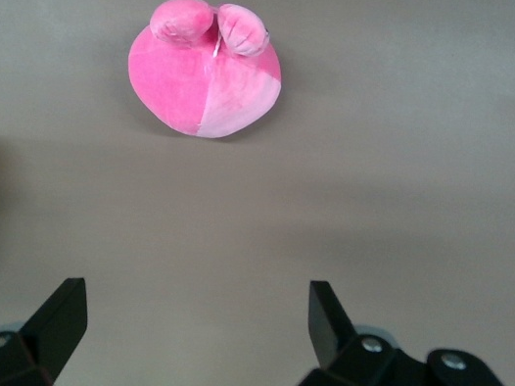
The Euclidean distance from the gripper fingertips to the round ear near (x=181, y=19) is 10 inches.
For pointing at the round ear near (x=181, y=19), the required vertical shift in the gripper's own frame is up.
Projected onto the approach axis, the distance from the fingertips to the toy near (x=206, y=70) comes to 9 inches.
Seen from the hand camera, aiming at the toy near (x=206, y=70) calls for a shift up.
